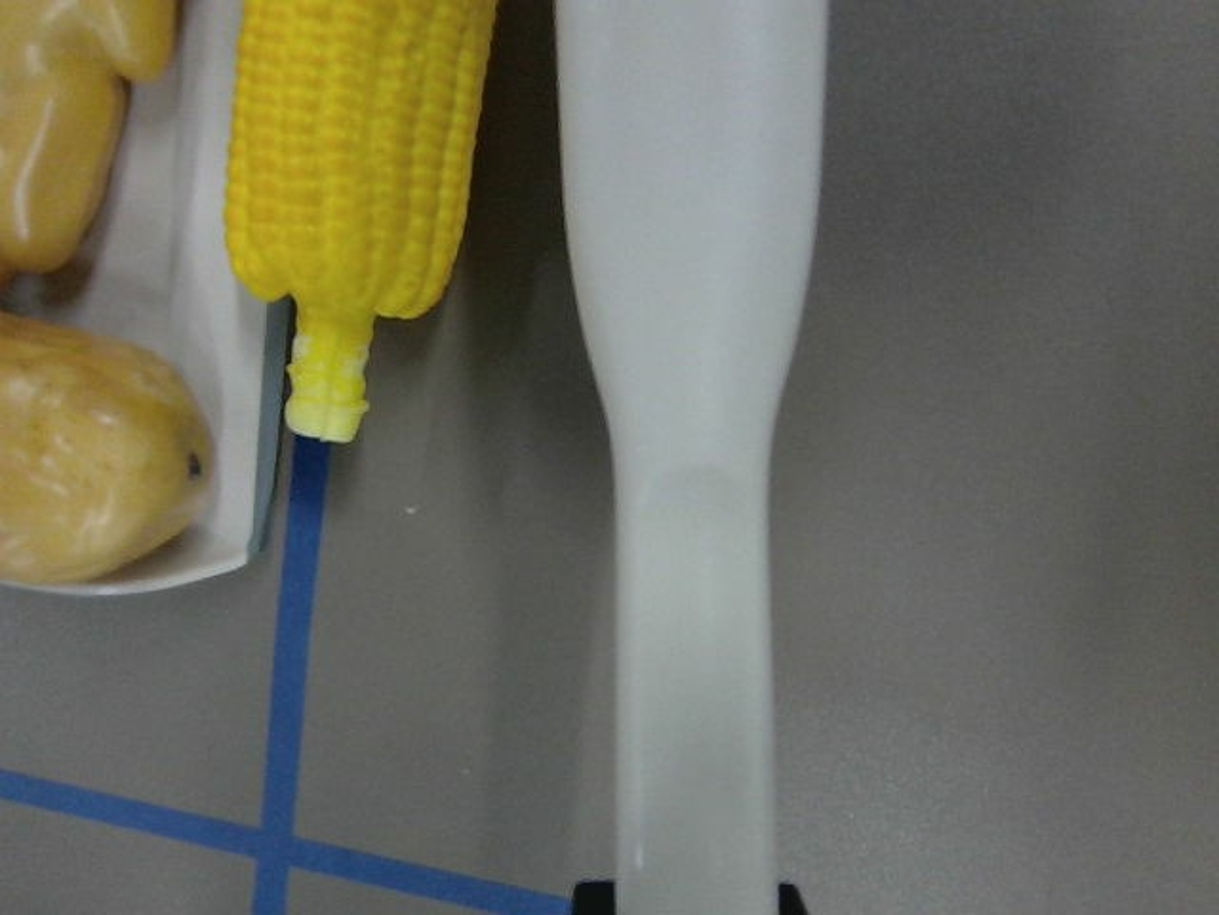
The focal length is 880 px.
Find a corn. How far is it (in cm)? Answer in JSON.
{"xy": [357, 100], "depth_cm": 17.3}
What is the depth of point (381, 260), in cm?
18.2
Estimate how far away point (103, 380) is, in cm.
19.2
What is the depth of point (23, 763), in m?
0.264
